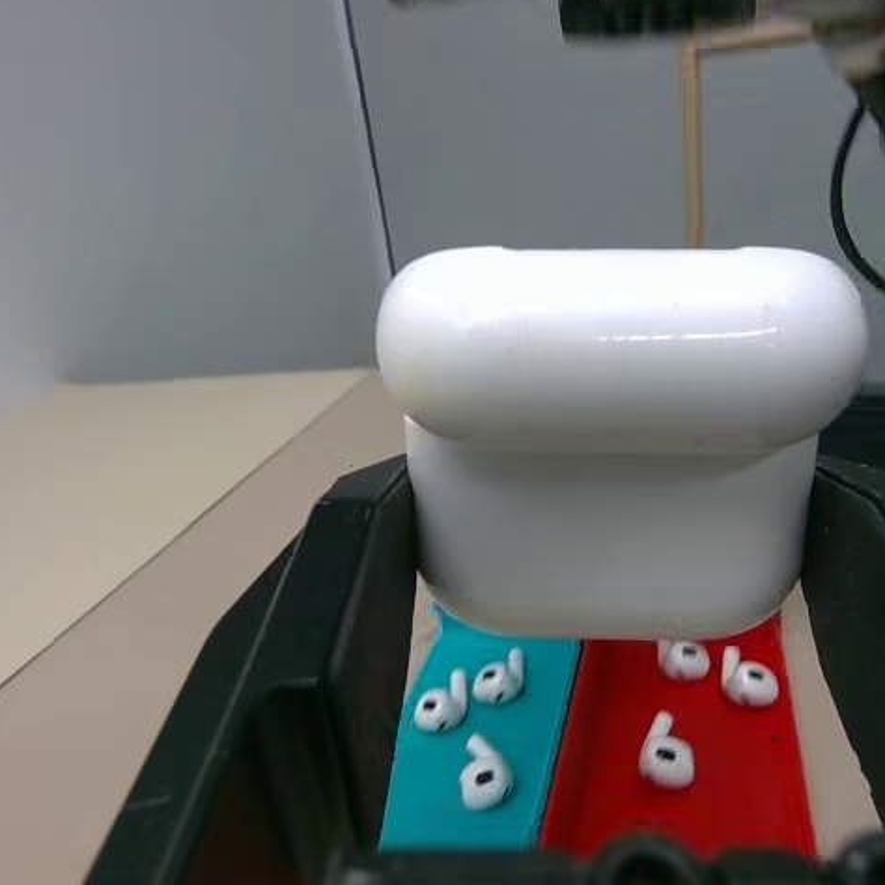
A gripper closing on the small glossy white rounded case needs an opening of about 4.7 centimetres.
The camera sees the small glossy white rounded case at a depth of 7.2 centimetres.
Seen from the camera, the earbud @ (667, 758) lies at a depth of 23.4 centimetres.
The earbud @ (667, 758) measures 1.6 centimetres across.
